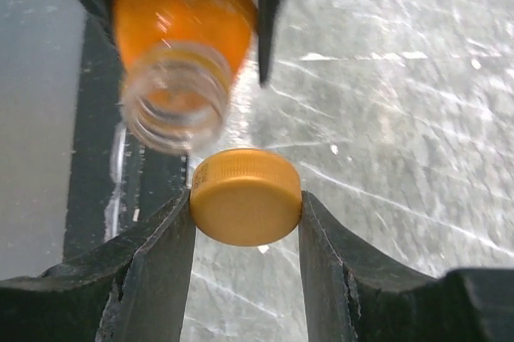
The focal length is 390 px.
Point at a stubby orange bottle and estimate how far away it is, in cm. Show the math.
Position in the image: (185, 11)
Edges: (113, 18), (242, 61)
Size in the image = √((242 - 113)² + (61 - 18)²) = 136 px
True size ≈ 5.5 cm
Depth = focal length · true size / size in the image = 390 · 5.5 / 136 = 15.8 cm
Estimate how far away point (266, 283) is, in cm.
33.6
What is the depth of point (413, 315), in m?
0.044
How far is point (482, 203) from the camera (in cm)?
31.9
